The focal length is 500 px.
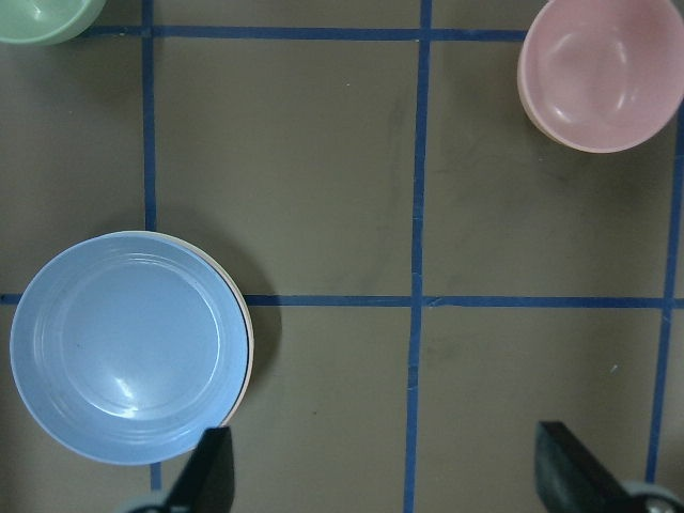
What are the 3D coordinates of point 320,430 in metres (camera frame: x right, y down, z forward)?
(-0.023, 0.168, 0.480)

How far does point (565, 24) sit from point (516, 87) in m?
0.06

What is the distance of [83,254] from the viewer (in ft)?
1.42

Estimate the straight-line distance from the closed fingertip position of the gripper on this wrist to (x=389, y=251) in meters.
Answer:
0.30

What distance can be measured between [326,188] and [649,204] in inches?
11.76

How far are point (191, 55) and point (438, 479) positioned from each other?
18.08 inches

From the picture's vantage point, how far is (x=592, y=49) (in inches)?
17.11

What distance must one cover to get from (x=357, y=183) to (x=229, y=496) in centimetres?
34.1

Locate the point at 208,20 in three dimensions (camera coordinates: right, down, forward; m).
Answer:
(-0.119, -0.207, 0.436)

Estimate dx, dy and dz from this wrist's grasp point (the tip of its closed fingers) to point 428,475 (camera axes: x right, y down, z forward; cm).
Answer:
(7.0, 15.6, 32.6)

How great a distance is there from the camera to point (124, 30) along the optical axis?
1.429ft

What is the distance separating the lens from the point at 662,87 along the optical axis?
16.22 inches

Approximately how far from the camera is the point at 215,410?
455mm

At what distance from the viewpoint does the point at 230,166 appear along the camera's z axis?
0.45 meters

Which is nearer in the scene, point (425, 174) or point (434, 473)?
point (425, 174)

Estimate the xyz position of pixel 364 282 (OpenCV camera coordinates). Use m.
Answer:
(0.019, 0.024, 0.460)

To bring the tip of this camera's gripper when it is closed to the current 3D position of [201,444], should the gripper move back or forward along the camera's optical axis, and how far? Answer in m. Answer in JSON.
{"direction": "back", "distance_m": 0.027}

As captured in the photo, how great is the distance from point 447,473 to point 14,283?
17.72 inches

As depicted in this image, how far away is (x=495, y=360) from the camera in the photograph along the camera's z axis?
0.47 meters

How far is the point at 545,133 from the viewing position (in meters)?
0.41

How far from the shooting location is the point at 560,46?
17.13 inches

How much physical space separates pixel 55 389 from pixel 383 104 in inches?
15.57

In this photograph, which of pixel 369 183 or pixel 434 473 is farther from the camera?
pixel 434 473

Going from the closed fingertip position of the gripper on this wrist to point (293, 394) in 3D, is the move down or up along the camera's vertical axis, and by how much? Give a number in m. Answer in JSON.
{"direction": "down", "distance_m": 0.075}
